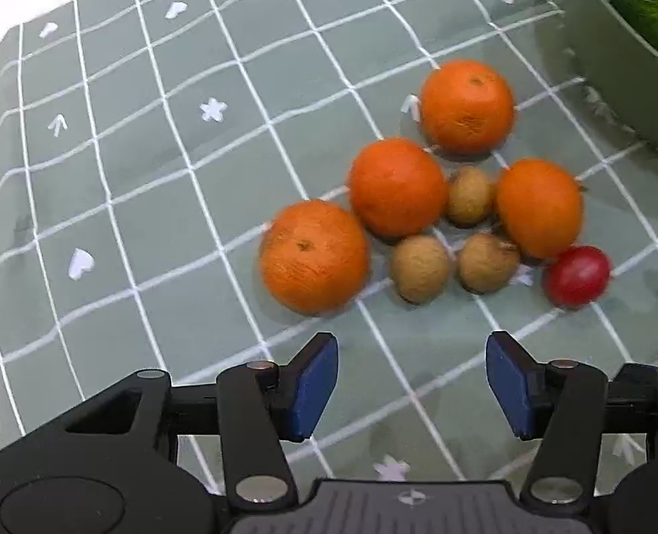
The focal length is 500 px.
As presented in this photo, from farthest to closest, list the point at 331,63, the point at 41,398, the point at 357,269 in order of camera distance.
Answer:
the point at 331,63 > the point at 41,398 > the point at 357,269

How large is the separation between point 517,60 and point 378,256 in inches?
5.39

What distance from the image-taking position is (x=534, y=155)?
0.754ft

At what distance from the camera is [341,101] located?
0.816 ft

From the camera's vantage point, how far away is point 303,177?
239 millimetres

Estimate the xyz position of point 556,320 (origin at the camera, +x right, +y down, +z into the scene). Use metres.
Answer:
(0.101, 0.025, 0.208)

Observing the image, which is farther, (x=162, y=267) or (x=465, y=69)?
(x=162, y=267)

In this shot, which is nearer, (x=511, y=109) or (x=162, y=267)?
(x=511, y=109)

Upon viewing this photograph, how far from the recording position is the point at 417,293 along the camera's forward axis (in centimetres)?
20.6

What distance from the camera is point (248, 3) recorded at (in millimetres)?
276

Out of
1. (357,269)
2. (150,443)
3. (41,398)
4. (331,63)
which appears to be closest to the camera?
(150,443)

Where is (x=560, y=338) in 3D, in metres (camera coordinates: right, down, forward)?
(0.102, 0.034, 0.206)

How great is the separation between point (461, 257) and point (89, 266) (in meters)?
0.179

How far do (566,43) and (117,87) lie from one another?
0.879 ft

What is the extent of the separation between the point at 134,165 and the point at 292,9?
0.130 metres

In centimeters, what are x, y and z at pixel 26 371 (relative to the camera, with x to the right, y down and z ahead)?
(-15.8, 5.6, 22.1)

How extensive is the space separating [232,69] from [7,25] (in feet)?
0.758

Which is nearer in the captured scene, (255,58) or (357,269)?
(357,269)

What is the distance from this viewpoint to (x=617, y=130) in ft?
0.743

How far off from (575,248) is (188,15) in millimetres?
262

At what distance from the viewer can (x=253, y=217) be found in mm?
237

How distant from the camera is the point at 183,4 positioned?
0.285 meters

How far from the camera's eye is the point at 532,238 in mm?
191
